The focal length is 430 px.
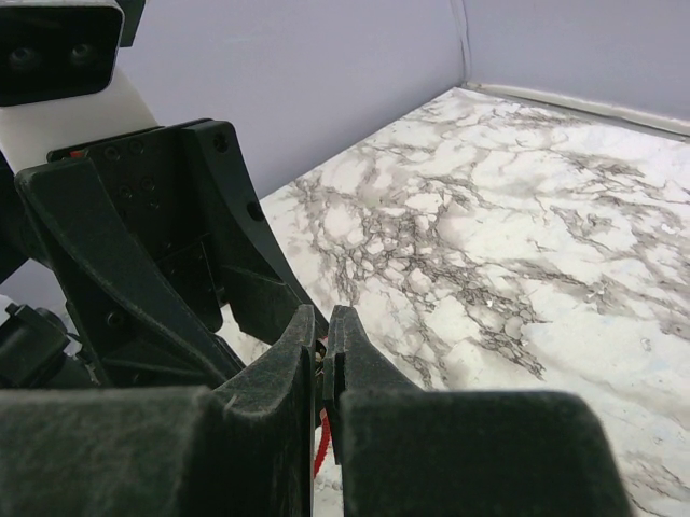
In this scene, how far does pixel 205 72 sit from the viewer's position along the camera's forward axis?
2.142 ft

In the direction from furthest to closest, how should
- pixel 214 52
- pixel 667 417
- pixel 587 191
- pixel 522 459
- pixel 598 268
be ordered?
pixel 214 52 > pixel 587 191 > pixel 598 268 > pixel 667 417 > pixel 522 459

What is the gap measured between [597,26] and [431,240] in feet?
1.18

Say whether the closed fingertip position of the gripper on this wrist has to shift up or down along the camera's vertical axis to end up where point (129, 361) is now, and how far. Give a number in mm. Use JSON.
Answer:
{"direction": "down", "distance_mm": 21}

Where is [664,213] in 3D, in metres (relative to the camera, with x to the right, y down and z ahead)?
(0.311, -0.046, 0.410)

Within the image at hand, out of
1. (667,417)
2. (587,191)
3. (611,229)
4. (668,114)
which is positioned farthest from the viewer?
(668,114)

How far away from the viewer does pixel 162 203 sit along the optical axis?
0.18 meters

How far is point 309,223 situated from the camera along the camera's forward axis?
0.64 metres

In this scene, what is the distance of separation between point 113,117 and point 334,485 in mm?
165

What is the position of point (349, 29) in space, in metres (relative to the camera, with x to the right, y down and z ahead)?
(0.005, -0.388, 0.709)

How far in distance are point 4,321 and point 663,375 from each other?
596 millimetres

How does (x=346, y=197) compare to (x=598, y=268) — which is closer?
(x=598, y=268)

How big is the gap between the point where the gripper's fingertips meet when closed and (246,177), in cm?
7.7

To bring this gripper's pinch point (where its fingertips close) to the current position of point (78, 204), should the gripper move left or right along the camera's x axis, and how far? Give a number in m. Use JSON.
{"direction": "left", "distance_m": 0.081}

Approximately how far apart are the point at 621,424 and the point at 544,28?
566 mm

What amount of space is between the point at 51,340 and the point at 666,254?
0.62 metres

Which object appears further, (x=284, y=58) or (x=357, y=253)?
(x=284, y=58)

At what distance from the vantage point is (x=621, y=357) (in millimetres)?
326

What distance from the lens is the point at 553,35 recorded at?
608 mm

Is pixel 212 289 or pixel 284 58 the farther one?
pixel 284 58

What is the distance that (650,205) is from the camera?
1.392ft

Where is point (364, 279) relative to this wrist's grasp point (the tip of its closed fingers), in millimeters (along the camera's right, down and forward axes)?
(28, 4, 349)

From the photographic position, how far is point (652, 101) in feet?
1.74

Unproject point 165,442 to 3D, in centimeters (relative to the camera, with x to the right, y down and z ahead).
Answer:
(-1.4, 1.4, 3.2)

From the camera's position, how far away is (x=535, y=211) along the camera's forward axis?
1.572 ft

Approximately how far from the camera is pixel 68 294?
0.489 ft

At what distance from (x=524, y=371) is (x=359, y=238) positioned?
27.9cm
